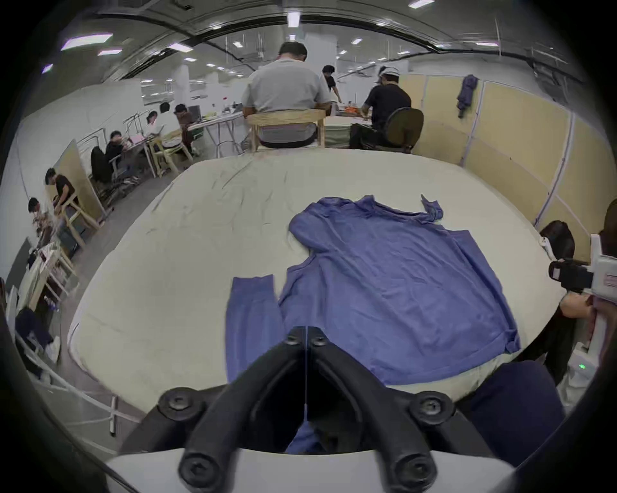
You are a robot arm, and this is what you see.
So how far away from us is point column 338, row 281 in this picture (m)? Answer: 0.338
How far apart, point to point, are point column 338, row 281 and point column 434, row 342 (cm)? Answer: 21.3
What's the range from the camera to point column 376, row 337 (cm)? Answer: 25.5
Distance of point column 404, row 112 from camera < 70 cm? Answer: No
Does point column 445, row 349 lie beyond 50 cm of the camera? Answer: No
